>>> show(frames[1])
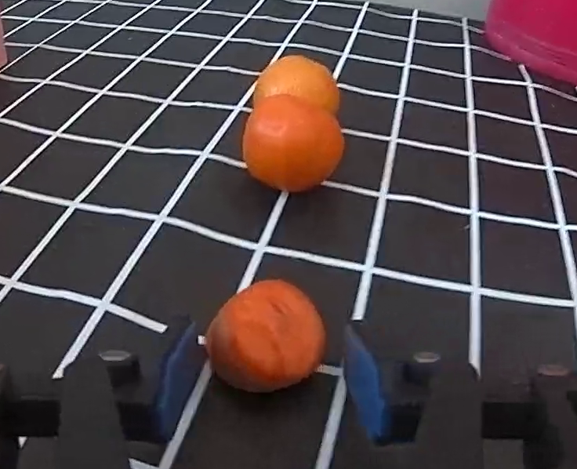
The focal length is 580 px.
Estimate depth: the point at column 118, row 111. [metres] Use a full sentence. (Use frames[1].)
In camera coordinates, the point at column 118, row 111 has a depth of 0.275 meters.
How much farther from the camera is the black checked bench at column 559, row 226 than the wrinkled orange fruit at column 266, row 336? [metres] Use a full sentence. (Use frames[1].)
Depth-wise, the black checked bench at column 559, row 226 exceeds the wrinkled orange fruit at column 266, row 336 by 0.073 meters.
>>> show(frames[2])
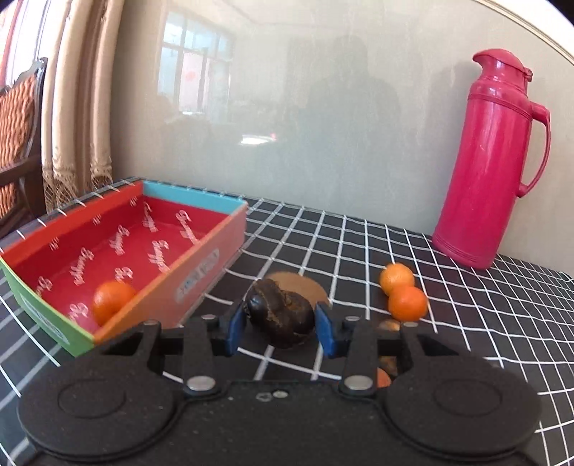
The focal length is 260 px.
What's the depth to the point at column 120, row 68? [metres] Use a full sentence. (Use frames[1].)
The distance from the camera to the point at column 120, row 68 comes out to 0.315 meters.
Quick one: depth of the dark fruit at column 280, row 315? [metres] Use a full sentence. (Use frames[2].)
The dark fruit at column 280, row 315 has a depth from the camera of 0.119 meters.
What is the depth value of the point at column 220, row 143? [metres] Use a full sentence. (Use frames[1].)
From where the picture was taken, the point at column 220, row 143 is about 0.256 meters away.
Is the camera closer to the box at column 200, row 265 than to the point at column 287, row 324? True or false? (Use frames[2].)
false
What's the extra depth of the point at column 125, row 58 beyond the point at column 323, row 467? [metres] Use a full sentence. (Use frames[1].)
The difference in camera distance, the point at column 125, row 58 minus the point at column 323, row 467, is 0.185 meters.
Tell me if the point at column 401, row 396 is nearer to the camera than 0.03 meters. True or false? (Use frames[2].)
false
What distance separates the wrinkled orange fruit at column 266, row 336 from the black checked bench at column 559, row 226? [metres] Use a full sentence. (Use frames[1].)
A string stretched from the wrinkled orange fruit at column 266, row 336 to the black checked bench at column 559, row 226 would measure 0.140 meters.
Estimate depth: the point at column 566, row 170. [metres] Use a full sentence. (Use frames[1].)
The depth of the point at column 566, row 170 is 0.256 meters.
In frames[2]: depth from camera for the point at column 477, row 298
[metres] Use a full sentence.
The estimated depth of the point at column 477, row 298 from the camera is 0.278 meters.
